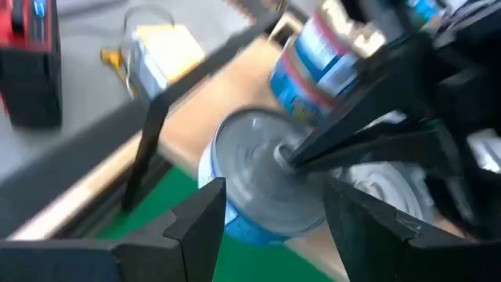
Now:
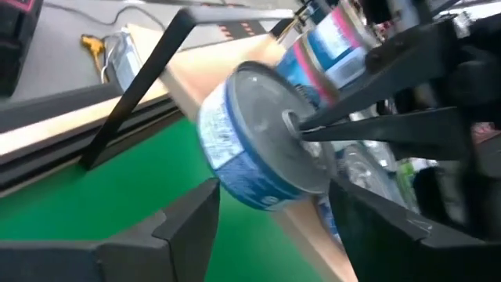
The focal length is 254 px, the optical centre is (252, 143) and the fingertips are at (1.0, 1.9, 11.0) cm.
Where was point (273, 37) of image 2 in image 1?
[266, 37]
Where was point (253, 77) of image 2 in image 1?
[237, 126]
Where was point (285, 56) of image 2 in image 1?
[276, 68]
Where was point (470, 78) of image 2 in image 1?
[453, 94]
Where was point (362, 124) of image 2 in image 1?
[352, 151]
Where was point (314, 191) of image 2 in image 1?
[312, 222]
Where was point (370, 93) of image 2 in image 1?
[352, 120]
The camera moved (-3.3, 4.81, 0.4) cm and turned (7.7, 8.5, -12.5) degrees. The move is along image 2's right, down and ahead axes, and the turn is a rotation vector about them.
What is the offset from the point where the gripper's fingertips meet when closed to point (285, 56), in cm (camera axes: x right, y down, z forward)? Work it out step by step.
Match in image 1: (276, 68)
Lens distortion: small
Corrected for the turn = (276, 68) rotated by (-7.7, -8.5, 12.5) degrees = (250, 107)
Parallax in y = 107 − 56 = 51 px
Pixels from centre = 107 − 143 = -36 px
Depth = (focal length × move down − pixels from centre × move ahead) / parallax = (254 × 4.81 − (-36) × 0.4) / 51 = (1221.74 − (-14.4)) / 51 = 1236.14 / 51 = 24.2 cm
Right of the camera = (x − centre x) × depth / focal length = (285 − 252) × 24.2 / 254 = 3.1 cm
Down from the camera = (y − centre y) × depth / focal length = (56 − 143) × 24.2 / 254 = -8.3 cm
Offset = (right, down, depth) − fingertips = (3.1, -8.3, 24.2) − (1.0, 1.9, 11.0) = (2.1, -10.2, 13.2) cm
Would the fingertips close on that exact spot? no
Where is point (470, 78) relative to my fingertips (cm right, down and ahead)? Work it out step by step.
Match in image 1: (453, 94)
Lens distortion: small
Corrected for the turn = (453, 94) rotated by (-7.7, -8.5, 12.5) degrees = (399, 168)
Parallax in y = 168 − 78 = 90 px
Pixels from centre = 168 − 143 = 25 px
Depth = (focal length × move down − pixels from centre × move ahead) / parallax = (254 × 4.81 − 25 × 0.4) / 90 = (1221.74 − 10) / 90 = 1211.74 / 90 = 13.5 cm
Right of the camera ≈ 11.8 cm
Down from the camera ≈ -3.5 cm
Offset = (right, down, depth) − fingertips = (11.8, -3.5, 13.5) − (1.0, 1.9, 11.0) = (10.8, -5.4, 2.5) cm
Would the fingertips close on that exact spot? no
